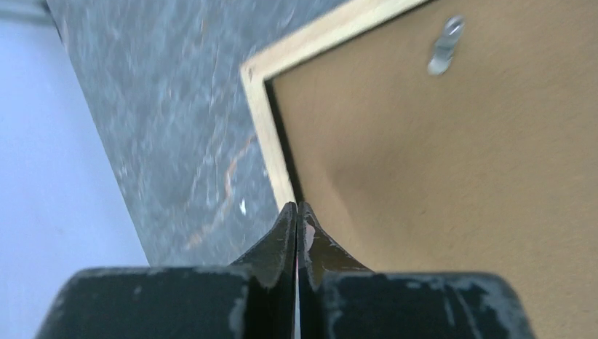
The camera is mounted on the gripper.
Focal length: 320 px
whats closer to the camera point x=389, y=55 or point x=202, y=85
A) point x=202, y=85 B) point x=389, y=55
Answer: B) point x=389, y=55
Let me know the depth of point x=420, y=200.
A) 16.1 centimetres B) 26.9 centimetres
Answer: A) 16.1 centimetres
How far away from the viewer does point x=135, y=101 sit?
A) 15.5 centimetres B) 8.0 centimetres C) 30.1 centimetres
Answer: C) 30.1 centimetres
